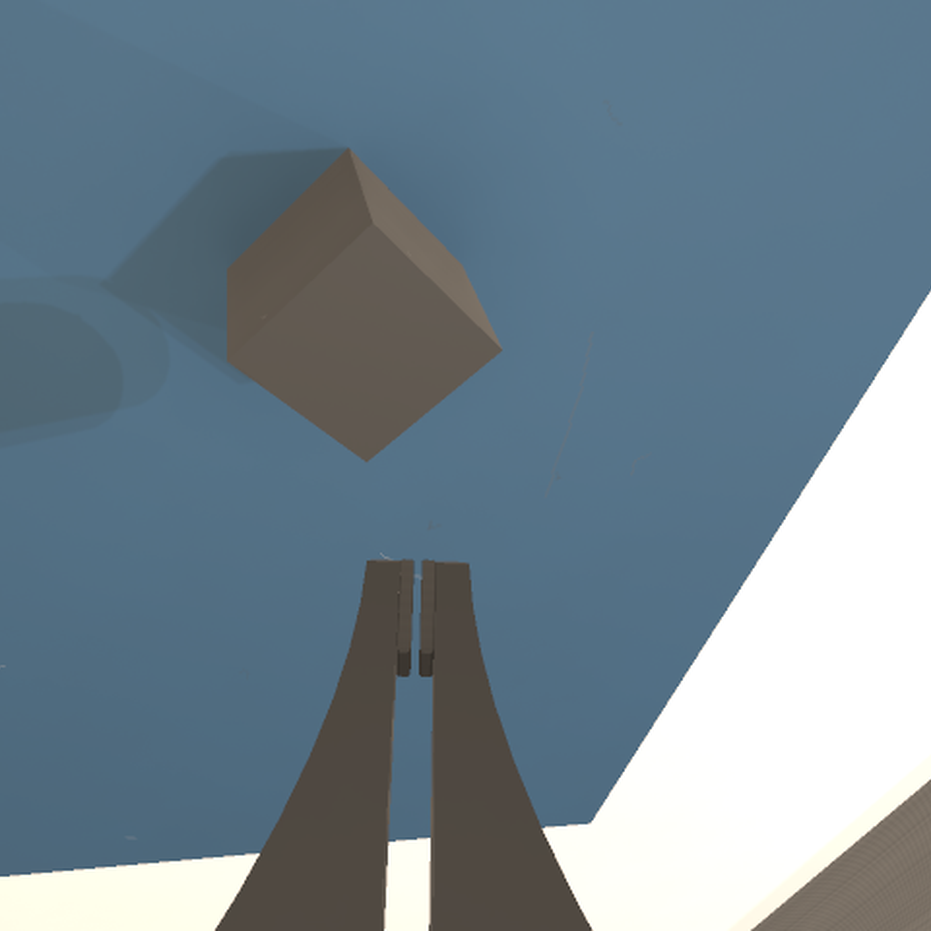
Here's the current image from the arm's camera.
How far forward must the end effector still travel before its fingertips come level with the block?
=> 47 mm
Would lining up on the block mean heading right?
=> No
